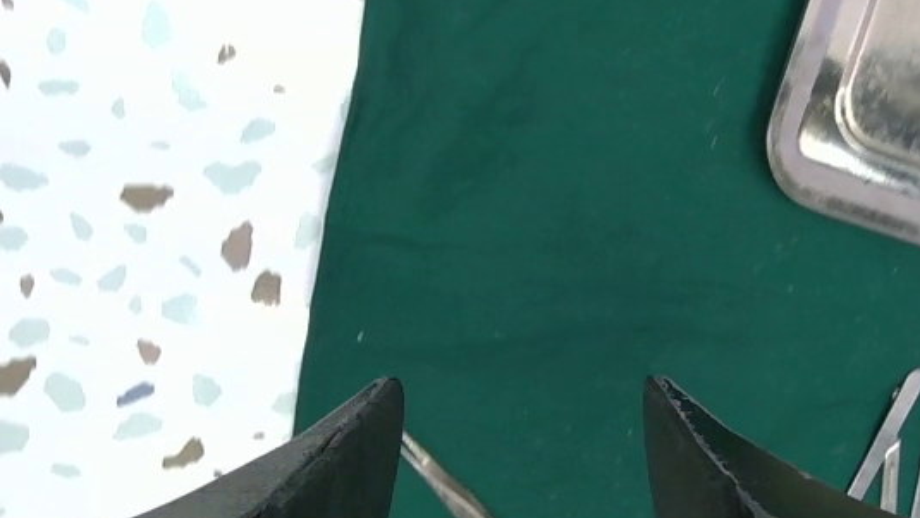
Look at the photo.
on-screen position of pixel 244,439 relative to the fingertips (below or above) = below
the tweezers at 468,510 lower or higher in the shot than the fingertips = lower
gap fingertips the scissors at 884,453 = 28.8 centimeters
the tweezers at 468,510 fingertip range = 19.7 centimeters
